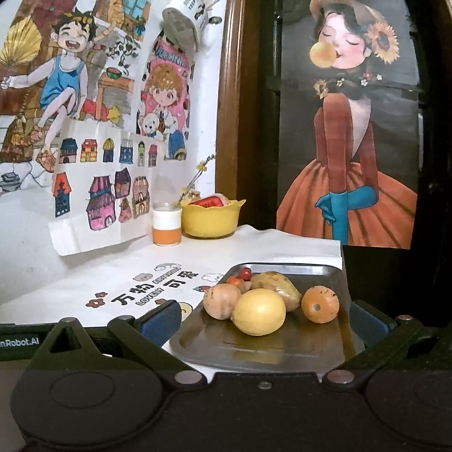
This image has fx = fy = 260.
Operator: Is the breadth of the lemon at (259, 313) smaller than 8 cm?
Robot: Yep
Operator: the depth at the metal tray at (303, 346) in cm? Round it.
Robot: 27
